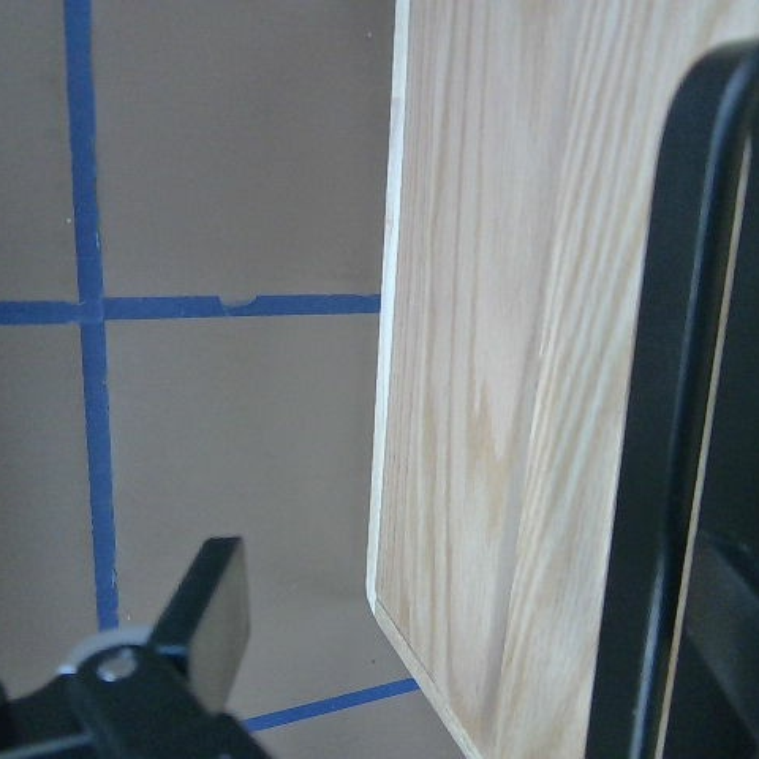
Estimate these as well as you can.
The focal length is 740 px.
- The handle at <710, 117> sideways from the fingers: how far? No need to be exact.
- 0.04 metres right
